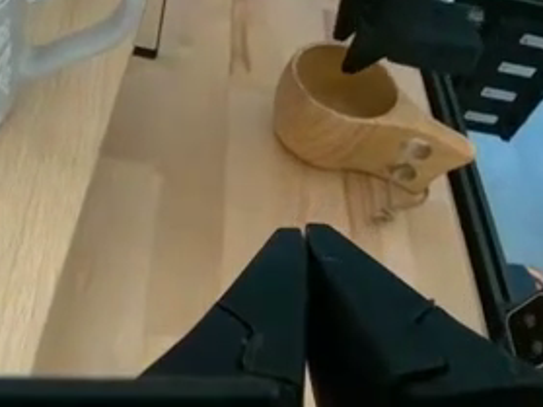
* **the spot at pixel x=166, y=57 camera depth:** 53.1cm.
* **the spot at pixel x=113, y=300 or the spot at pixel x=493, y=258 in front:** The spot at pixel x=113, y=300.
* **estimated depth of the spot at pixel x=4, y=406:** 3.4cm.
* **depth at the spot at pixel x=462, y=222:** 51.2cm.
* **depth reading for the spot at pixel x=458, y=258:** 48.7cm.
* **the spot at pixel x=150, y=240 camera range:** 42.0cm.
